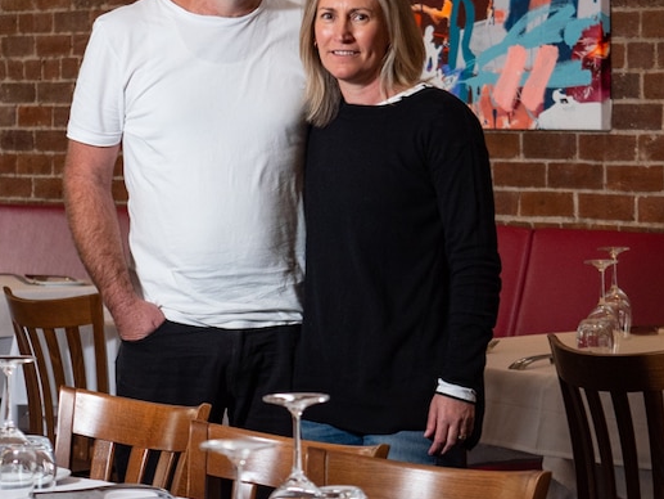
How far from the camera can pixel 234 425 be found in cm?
329

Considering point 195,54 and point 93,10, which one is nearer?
point 195,54

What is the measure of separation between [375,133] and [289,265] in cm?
40

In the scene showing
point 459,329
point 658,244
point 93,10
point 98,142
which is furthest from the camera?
point 93,10

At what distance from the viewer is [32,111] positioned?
25.3ft

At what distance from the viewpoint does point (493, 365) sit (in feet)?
12.9

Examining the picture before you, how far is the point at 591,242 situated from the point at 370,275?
8.80 feet

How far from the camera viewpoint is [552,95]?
567cm

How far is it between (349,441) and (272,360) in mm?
291

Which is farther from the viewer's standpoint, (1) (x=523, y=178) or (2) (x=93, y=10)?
(2) (x=93, y=10)

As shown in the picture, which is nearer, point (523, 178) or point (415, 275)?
point (415, 275)

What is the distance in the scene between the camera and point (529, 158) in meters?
5.80

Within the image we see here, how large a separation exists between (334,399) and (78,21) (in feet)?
15.8

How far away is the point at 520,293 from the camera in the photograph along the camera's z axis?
5.63 m

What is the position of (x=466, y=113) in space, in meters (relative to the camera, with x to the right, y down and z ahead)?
(0.23, -0.24, 2.91)

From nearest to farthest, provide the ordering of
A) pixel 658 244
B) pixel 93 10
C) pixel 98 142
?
pixel 98 142, pixel 658 244, pixel 93 10

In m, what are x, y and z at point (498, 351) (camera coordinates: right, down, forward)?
(0.41, 0.25, 4.16)

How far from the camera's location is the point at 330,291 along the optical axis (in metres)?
2.95

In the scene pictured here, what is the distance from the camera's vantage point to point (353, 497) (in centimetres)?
196

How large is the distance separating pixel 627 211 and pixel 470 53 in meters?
0.82

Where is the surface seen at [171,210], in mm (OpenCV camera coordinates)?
(-310, -76, 3227)

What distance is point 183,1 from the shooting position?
3340mm

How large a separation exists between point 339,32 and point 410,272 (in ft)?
1.45
